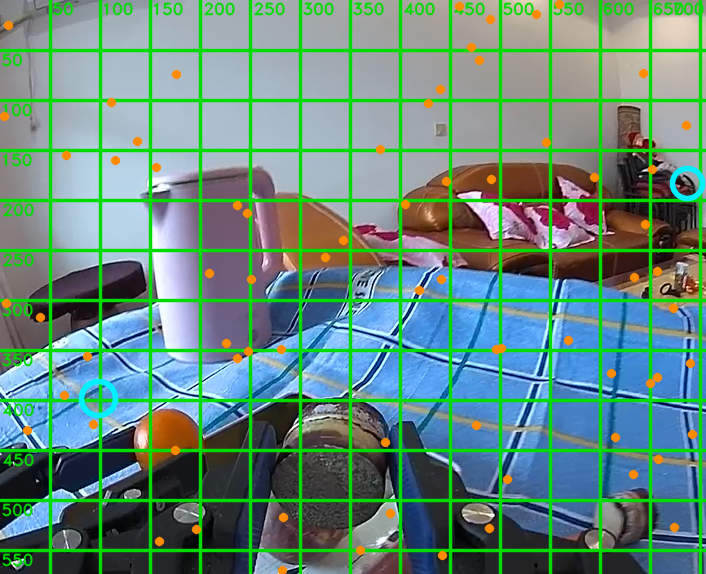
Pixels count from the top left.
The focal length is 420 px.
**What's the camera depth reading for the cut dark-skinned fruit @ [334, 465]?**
Approximately 0.11 meters

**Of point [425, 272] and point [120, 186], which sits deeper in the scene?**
Point [120, 186]

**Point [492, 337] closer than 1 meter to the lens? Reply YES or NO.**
YES

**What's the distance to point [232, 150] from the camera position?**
Approximately 2.20 meters

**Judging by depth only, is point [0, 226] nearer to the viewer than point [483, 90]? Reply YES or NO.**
YES

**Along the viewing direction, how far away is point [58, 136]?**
Approximately 1.74 meters

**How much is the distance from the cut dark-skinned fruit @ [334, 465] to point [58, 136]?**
Approximately 2.43 meters

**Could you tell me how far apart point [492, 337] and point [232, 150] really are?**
Approximately 2.12 meters

